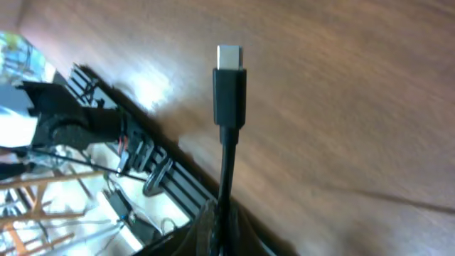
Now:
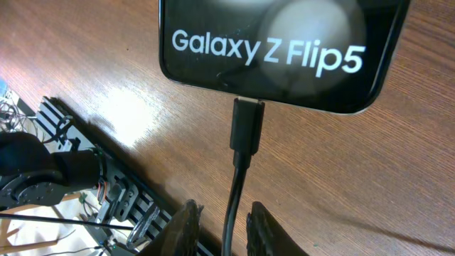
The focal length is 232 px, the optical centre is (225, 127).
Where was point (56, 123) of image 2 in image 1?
[84, 87]
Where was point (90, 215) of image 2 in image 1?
[113, 191]
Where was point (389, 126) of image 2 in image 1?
[392, 78]
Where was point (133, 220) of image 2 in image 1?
[149, 171]
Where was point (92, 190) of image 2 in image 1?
[114, 144]
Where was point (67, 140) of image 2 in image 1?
[94, 100]
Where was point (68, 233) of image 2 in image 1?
[93, 206]
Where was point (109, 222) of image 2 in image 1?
[128, 173]
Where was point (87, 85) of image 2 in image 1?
[112, 52]
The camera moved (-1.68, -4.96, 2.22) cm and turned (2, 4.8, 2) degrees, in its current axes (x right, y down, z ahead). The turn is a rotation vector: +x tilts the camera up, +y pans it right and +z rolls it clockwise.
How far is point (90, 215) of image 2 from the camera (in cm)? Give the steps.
Same point in image 1: (113, 191)
Lens distortion: small
With the camera's turn undone = (113, 191) rotated by (-2, -4.8, -2) degrees = (89, 207)
Disparity in y = 207 - 215 = -8 px, too small to triangulate
Estimated depth ≈ 161.5 cm
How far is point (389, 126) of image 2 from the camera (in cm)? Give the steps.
Same point in image 1: (392, 78)
Lens distortion: small
With the camera's turn undone = (392, 78) rotated by (-2, -4.8, -2) degrees = (362, 84)
Disparity in y = 84 - 126 = -42 px
Pixels from centre = 84 - 127 = -43 px
Depth = (focal length · move down - pixels from centre · move ahead) / disparity = (232 · (-4.96) - (-43) · 2.22) / (-42) = (-1150.72 - (-95.46)) / (-42) = -1055.26 / (-42) = 25.1 cm
